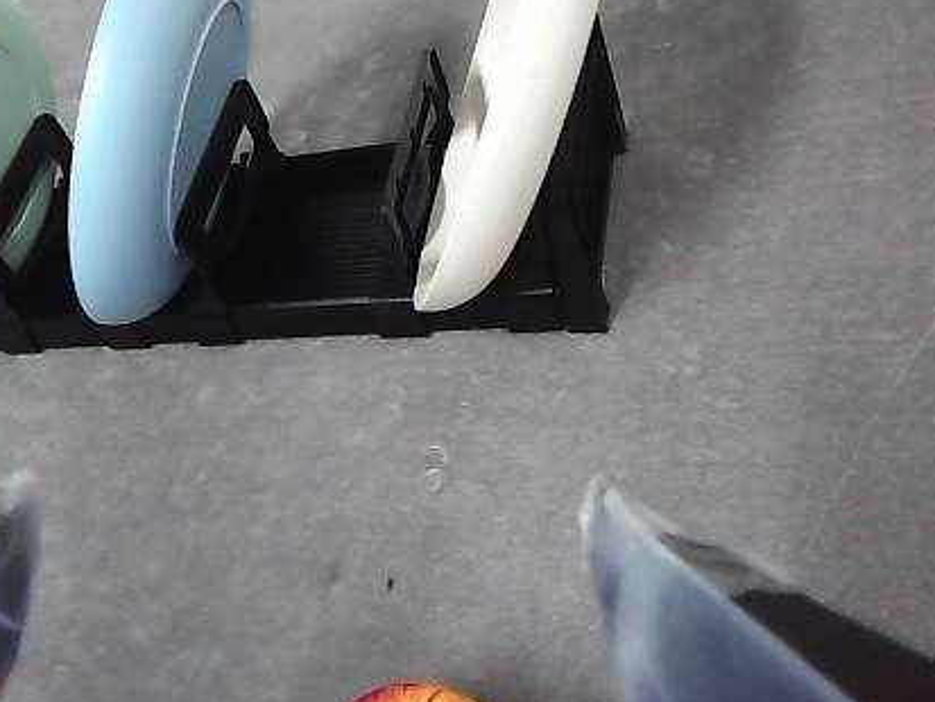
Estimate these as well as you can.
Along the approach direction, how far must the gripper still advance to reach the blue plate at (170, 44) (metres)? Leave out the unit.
0.293
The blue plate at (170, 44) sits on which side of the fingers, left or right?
left
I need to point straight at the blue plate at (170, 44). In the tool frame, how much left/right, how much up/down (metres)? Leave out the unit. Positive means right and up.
[-0.056, 0.026]
